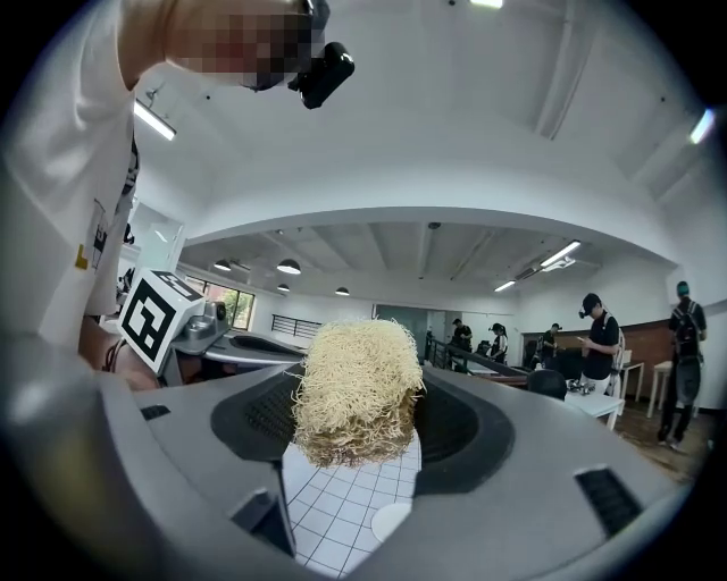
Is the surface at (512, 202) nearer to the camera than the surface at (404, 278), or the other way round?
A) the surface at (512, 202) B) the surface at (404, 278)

A) the surface at (512, 202)

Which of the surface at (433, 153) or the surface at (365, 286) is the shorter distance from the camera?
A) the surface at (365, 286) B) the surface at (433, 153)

B) the surface at (433, 153)

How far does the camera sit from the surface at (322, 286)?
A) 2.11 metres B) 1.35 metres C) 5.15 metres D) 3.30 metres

C) 5.15 metres

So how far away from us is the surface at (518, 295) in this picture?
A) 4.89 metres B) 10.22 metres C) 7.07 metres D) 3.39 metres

D) 3.39 metres

